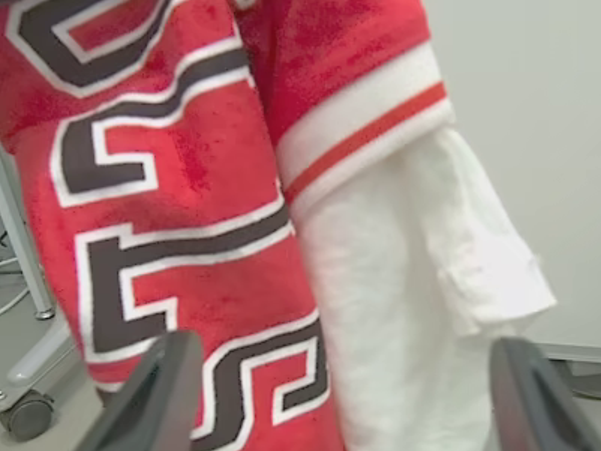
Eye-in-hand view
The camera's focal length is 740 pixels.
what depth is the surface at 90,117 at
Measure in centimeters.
14.2 cm
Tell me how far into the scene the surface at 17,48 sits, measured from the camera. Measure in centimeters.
14.2 cm
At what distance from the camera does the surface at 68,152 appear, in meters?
0.140 m
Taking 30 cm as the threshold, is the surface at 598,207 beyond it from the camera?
yes
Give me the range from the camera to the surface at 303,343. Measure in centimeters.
14.7 cm
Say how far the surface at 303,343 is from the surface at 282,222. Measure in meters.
0.025 m
